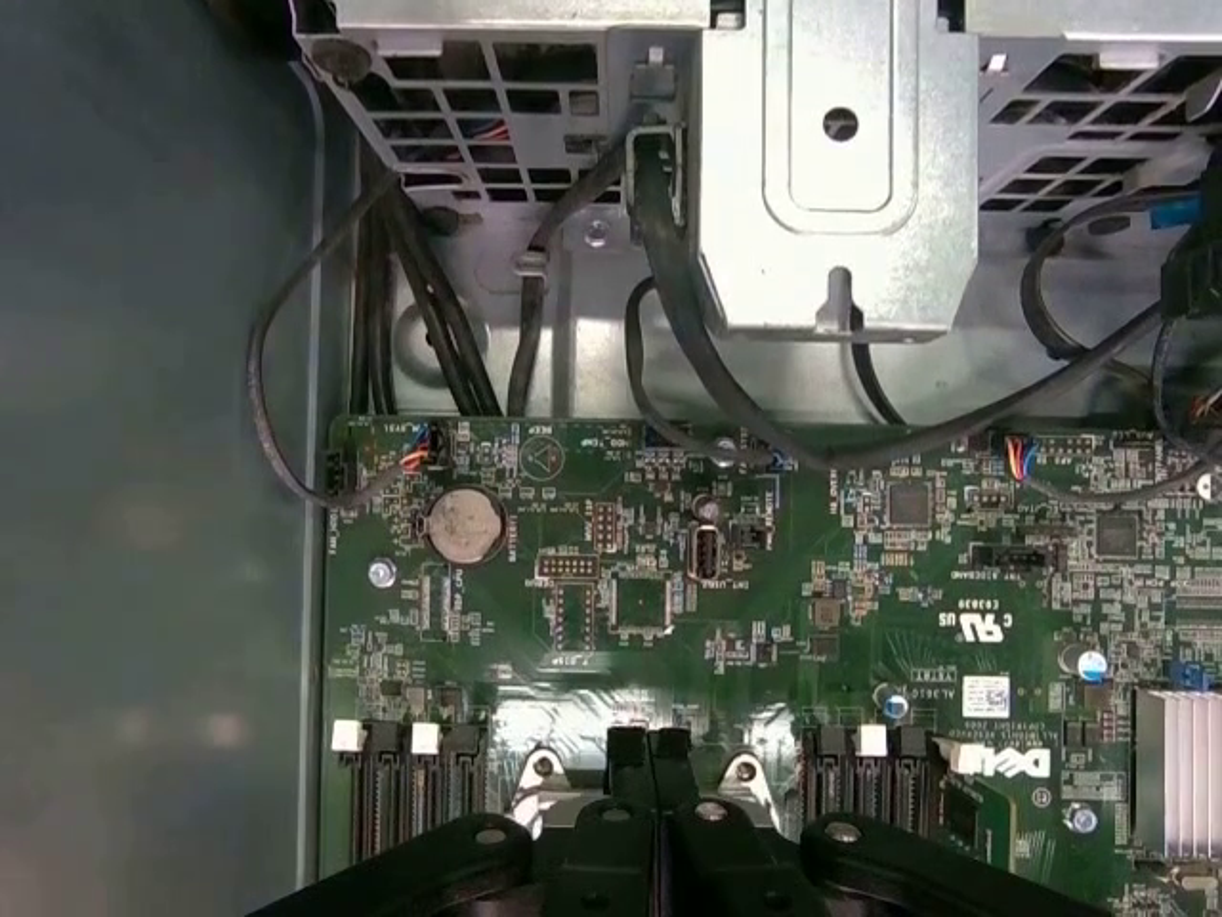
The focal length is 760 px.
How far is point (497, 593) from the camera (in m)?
0.211
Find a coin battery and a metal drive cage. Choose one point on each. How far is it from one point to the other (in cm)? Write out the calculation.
Coin battery: pixel (461, 522), depth: about 20.5 cm
Metal drive cage: pixel (841, 155), depth: about 13.0 cm
Difference across the image: about 10.5 cm
Depth difference = 20.5 - 13.0 = 7.5 cm
Total distance = sqrt(difference across the image^2 + depth difference^2) = sqrt(10.5^2 + 7.5^2) = 12.9 cm
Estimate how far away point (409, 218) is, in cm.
21.6
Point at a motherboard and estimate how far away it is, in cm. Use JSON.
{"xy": [631, 554], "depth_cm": 21.0}
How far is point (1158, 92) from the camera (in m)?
0.150
